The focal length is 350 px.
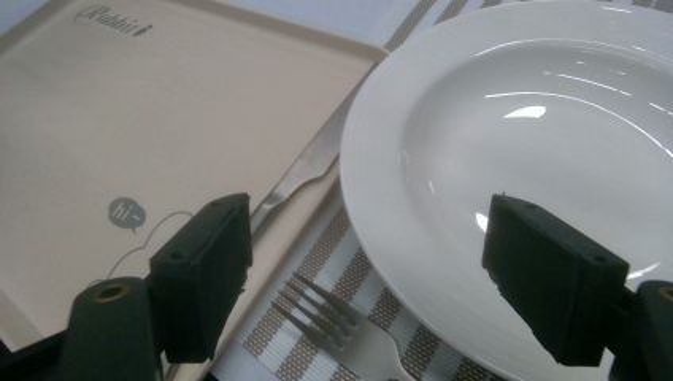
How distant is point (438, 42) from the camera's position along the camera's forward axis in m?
0.202

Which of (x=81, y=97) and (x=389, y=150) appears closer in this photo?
(x=389, y=150)

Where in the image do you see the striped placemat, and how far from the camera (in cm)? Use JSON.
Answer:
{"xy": [334, 245], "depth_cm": 18.8}

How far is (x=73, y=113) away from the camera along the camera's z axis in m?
0.272

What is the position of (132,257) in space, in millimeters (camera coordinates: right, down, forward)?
(-120, 39, 203)

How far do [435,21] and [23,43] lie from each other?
0.385m

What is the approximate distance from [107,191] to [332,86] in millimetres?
168

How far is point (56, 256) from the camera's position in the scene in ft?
0.698

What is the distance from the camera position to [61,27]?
336mm

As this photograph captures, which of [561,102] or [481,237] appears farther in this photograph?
[561,102]

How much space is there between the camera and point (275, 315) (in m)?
0.174

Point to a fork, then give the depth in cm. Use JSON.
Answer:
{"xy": [342, 323], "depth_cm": 16.8}

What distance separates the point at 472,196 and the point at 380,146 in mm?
55

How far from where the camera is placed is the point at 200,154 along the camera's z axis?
0.757 feet

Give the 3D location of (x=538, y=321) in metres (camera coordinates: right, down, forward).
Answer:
(0.045, 0.029, 0.076)

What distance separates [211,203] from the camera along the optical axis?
0.089 m

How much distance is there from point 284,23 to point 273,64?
0.123 ft

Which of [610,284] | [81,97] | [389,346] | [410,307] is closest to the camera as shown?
[610,284]

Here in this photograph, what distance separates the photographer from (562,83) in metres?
0.195

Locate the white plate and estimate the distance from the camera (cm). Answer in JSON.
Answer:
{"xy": [538, 143], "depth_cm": 18.7}
